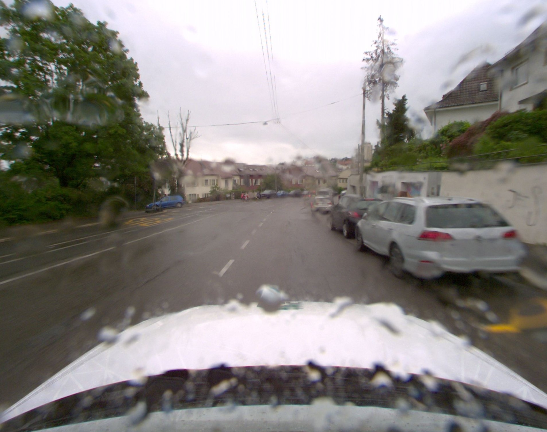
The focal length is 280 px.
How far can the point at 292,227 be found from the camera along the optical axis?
13621 millimetres

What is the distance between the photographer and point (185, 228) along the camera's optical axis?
41.9ft

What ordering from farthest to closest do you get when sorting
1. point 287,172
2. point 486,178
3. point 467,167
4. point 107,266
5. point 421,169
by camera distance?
point 287,172, point 421,169, point 467,167, point 486,178, point 107,266

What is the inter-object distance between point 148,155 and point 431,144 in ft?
68.9

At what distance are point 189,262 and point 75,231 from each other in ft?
25.5

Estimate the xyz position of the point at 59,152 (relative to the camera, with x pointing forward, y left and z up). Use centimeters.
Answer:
(1341, 1036, 304)

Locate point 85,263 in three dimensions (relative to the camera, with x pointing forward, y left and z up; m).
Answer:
(6.48, 4.27, -1.04)

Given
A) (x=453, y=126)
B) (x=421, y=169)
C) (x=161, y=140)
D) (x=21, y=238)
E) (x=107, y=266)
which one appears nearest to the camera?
(x=107, y=266)

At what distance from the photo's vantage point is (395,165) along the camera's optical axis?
1834 centimetres

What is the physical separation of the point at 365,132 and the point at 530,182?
1598 cm

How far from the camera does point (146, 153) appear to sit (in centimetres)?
1799

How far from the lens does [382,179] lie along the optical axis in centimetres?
1896

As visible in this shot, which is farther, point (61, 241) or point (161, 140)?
point (161, 140)

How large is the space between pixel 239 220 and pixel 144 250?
8896mm

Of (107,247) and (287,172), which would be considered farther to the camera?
(287,172)

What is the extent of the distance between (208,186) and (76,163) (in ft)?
136

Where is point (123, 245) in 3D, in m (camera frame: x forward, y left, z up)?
(8.56, 4.52, -0.87)

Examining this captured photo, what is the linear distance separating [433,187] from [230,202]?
30229mm

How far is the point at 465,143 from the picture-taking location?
12.9 metres

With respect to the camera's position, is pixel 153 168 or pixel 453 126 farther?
pixel 453 126

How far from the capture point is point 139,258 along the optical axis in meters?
6.92

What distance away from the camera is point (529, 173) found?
24.2ft

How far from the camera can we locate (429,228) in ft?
14.3
